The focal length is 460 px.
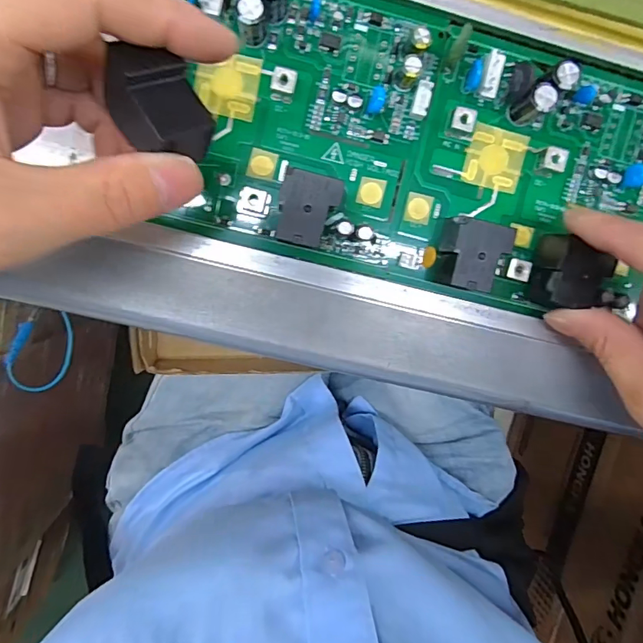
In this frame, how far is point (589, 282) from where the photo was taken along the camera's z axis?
0.686ft

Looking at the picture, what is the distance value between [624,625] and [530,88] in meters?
0.554

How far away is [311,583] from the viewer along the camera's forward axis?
0.696 feet

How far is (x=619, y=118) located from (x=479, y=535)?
335 millimetres

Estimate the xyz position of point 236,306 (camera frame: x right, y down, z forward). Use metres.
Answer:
(-0.039, -0.007, 0.207)

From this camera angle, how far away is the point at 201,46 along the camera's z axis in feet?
0.430

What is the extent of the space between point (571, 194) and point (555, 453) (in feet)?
1.781

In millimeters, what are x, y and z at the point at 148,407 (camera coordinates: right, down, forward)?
(-150, 74, 395)

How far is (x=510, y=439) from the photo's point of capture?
0.746 m

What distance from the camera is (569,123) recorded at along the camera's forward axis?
219mm

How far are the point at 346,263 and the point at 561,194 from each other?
11.2 cm

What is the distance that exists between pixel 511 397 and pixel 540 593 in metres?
0.528

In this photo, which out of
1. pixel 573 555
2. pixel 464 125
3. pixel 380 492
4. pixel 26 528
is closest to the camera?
pixel 464 125

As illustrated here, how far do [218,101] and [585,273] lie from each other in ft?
0.606

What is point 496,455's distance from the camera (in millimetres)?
407

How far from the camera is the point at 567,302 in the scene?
0.215m

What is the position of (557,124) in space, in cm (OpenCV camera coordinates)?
(11.5, -9.6, 22.0)

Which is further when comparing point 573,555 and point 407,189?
point 573,555

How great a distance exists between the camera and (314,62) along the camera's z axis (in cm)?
20.5

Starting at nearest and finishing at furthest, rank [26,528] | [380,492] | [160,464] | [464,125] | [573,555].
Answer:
1. [464,125]
2. [380,492]
3. [160,464]
4. [573,555]
5. [26,528]

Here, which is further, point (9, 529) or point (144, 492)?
point (9, 529)

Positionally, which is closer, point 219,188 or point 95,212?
point 95,212

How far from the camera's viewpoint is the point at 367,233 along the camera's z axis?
20.7 centimetres
